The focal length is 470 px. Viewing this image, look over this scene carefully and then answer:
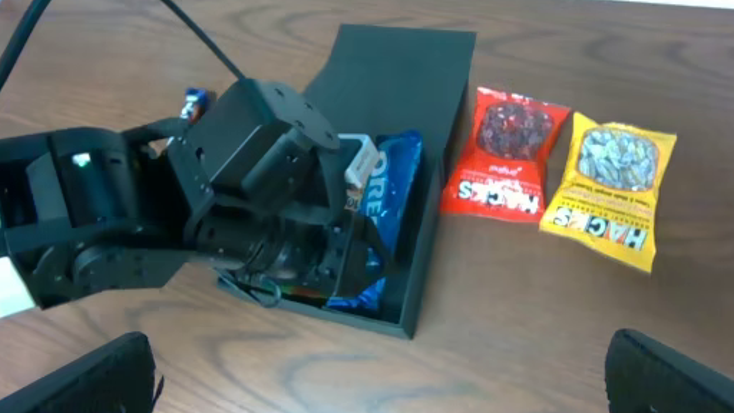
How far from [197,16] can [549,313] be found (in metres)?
0.687

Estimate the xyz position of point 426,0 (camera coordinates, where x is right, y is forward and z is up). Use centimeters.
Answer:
(8.8, 67.8, 30.4)

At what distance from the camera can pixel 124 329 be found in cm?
55.9

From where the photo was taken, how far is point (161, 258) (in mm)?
250

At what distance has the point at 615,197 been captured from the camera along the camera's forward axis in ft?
1.578

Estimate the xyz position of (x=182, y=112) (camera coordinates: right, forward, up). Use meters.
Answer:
(-0.253, 0.638, 0.129)

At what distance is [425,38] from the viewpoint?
2.123 feet

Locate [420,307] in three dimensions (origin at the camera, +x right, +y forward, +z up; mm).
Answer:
(58, 503, -109)

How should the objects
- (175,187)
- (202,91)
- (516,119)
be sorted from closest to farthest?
(175,187)
(516,119)
(202,91)

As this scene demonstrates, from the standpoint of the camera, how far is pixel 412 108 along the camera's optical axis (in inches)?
21.91

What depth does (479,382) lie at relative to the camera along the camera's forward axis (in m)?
0.464

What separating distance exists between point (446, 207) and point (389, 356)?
176 mm

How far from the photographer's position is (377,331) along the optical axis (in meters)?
0.494

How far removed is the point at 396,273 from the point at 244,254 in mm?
200

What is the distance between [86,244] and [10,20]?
2.922ft

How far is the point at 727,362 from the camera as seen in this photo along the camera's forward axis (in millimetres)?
429

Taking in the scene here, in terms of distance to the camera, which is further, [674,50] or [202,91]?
[202,91]

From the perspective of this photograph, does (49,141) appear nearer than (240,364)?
Yes

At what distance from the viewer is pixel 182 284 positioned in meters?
0.568

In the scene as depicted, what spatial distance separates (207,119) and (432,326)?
1.087 ft

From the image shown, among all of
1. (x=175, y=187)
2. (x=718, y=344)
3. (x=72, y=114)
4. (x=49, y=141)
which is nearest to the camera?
(x=49, y=141)

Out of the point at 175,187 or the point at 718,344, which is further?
the point at 718,344

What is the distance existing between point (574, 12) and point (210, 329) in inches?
24.42
